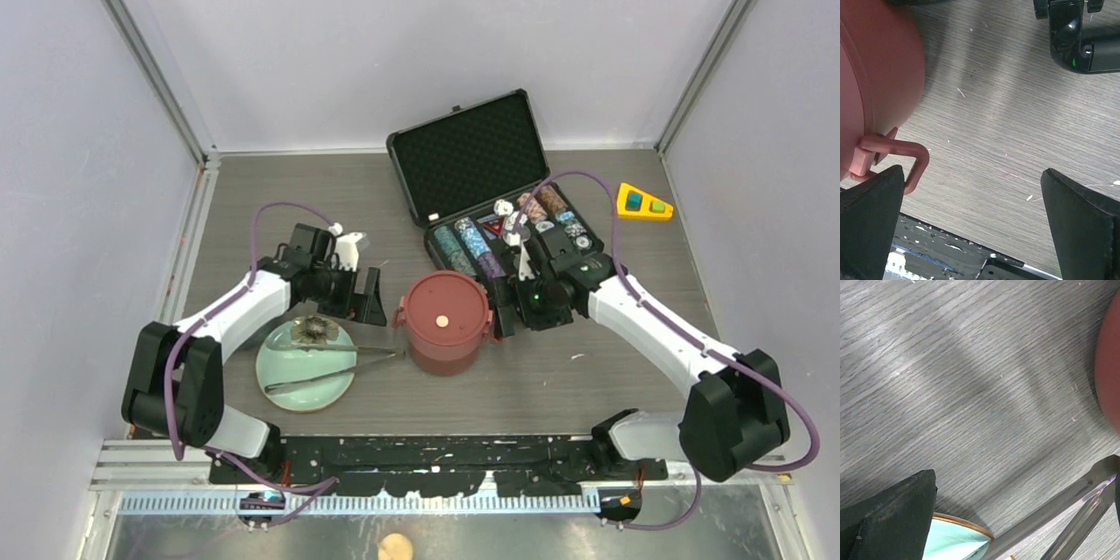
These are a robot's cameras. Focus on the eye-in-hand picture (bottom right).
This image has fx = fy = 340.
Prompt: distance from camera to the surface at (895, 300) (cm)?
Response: 17.0 cm

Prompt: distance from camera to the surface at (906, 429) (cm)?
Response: 18.8 cm

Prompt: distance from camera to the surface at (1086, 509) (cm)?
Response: 20.0 cm

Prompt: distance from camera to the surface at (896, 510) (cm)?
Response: 11.0 cm

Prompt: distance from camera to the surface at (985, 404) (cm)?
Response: 19.9 cm

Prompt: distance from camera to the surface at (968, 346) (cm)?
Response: 18.7 cm

